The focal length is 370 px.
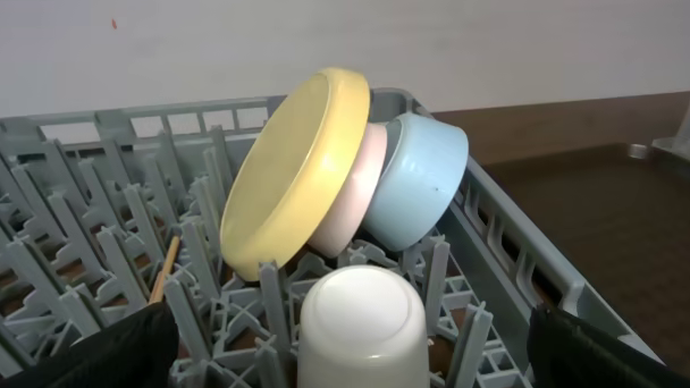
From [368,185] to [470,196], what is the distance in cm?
9.1

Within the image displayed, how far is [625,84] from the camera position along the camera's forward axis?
0.681 m

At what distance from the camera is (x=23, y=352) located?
22.6cm

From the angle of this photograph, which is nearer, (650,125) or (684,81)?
(650,125)

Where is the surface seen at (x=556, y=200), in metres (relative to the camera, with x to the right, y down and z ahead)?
(0.236, 0.007, 0.408)

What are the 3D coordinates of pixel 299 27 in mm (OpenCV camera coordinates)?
(-67, -241, 533)

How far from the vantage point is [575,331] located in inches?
2.93

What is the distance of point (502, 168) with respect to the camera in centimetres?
46.5

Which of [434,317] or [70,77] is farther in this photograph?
[70,77]

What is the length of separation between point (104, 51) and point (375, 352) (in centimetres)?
56.0

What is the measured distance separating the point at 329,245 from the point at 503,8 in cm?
51.3

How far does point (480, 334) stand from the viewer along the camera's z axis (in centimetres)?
18.6

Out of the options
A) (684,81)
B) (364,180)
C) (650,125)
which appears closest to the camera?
(364,180)

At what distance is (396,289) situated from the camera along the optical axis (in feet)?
0.571

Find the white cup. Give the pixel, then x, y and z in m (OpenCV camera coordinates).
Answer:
(360, 329), at (0.007, 0.058, 0.158)

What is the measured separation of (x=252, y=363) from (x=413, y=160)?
0.178m

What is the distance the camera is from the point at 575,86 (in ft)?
2.183

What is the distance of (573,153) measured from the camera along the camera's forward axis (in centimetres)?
49.3

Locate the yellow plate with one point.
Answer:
(300, 170)
